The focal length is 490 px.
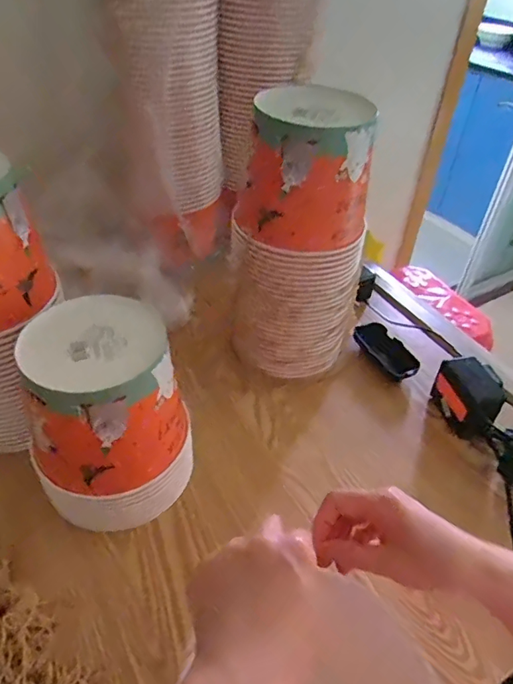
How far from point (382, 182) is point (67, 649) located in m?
1.422

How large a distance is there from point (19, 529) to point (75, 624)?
119 mm

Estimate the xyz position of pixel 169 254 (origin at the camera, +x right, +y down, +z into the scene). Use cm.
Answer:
(-13.5, -13.7, 75.9)

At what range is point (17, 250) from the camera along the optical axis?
45.4 cm

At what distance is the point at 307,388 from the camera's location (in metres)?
0.674

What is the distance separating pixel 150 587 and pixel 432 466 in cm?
35.4

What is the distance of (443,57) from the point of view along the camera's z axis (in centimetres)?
122.3

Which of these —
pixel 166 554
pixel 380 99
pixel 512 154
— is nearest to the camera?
pixel 166 554

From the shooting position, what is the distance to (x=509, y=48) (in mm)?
1871

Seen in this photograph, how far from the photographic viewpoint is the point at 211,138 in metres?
0.714

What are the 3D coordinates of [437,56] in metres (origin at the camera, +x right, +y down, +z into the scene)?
(0.455, -0.719, 1.230)

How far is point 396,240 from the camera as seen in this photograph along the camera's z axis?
64.29 inches

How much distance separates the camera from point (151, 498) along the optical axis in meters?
0.525

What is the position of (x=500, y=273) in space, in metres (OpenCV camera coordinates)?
(1.238, -0.349, 2.481)

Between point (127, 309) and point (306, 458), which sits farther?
point (306, 458)

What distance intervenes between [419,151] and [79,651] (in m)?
1.421

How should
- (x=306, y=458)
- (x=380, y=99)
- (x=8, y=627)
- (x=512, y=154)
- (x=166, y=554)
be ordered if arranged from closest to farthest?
(x=8, y=627)
(x=166, y=554)
(x=306, y=458)
(x=380, y=99)
(x=512, y=154)

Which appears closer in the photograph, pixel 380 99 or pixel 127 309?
pixel 127 309

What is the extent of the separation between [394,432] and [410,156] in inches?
41.04

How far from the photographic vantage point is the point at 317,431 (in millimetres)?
638

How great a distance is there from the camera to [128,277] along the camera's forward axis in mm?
775

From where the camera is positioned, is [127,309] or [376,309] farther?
[376,309]

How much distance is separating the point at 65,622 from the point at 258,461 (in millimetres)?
263
